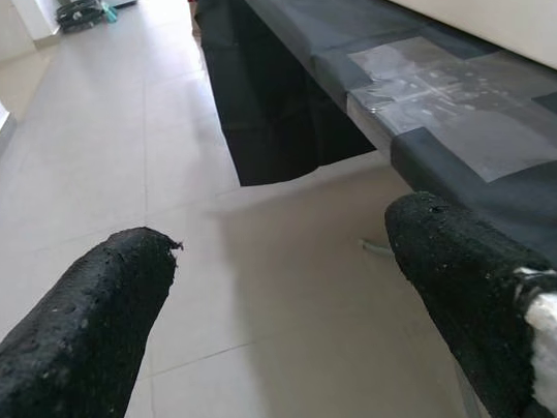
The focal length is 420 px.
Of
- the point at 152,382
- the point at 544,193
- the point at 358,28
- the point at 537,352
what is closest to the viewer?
the point at 537,352

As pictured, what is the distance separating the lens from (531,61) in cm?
24.1

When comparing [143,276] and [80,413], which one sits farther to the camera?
[143,276]

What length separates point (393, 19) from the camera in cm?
32.5

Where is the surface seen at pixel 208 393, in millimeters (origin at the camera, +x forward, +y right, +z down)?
(894, -145, 383)

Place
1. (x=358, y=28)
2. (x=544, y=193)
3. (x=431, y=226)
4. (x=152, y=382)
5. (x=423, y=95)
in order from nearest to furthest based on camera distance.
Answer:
(x=431, y=226) → (x=544, y=193) → (x=423, y=95) → (x=358, y=28) → (x=152, y=382)

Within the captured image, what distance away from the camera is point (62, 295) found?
6.7cm

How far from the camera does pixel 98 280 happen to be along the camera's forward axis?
71mm

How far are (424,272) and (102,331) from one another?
0.061 m

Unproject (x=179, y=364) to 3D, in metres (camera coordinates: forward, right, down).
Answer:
(0.953, -0.220, 0.346)

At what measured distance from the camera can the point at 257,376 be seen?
2.955ft

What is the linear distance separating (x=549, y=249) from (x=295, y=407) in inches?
31.25

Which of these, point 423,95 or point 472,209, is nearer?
point 472,209

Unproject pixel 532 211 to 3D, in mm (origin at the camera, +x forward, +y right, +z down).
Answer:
(160, 94, 1)

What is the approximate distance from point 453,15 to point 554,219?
0.193m

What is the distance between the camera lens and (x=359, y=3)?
1.206 ft

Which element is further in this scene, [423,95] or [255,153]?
[255,153]

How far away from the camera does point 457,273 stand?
0.075 m

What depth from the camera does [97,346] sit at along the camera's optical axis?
6.5cm

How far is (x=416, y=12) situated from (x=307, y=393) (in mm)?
744

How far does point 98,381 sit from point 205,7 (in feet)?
2.799

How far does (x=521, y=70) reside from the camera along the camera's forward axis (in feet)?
0.770
